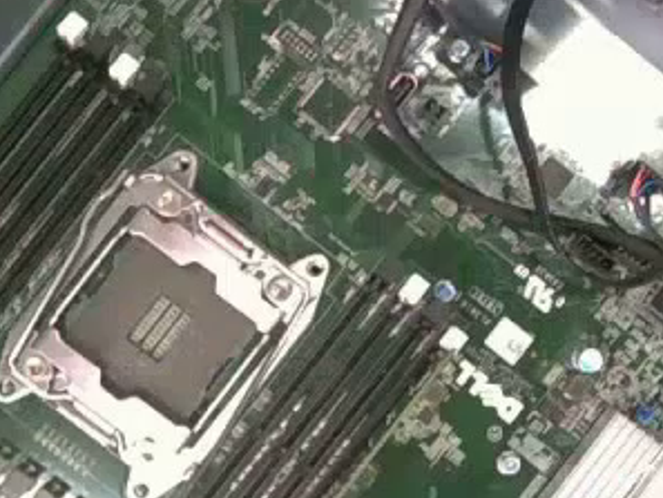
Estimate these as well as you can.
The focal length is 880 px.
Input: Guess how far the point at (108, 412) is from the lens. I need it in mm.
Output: approx. 298 millimeters
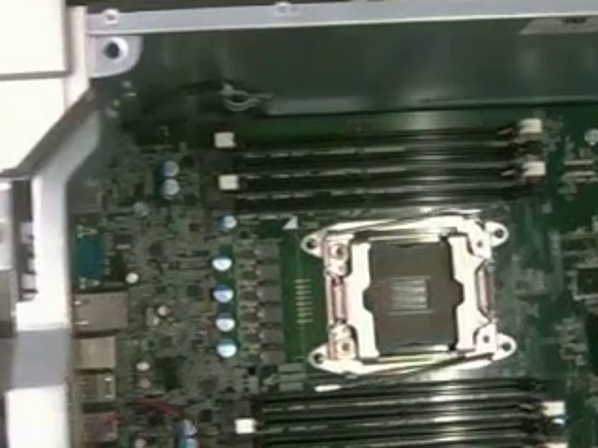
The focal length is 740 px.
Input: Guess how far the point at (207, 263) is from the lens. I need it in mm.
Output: approx. 359 millimeters
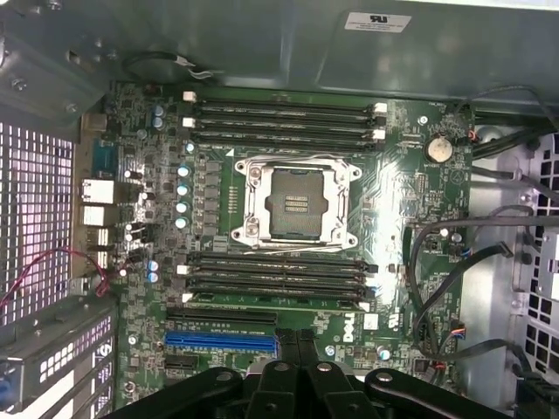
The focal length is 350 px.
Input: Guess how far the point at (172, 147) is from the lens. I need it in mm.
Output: approx. 280 millimeters
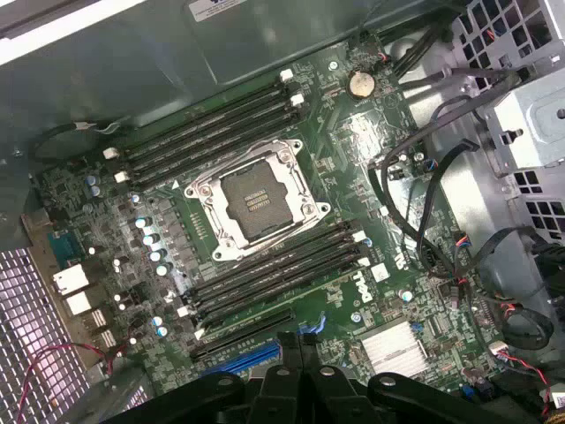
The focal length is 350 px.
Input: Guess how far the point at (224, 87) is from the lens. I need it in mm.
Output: approx. 280 millimeters
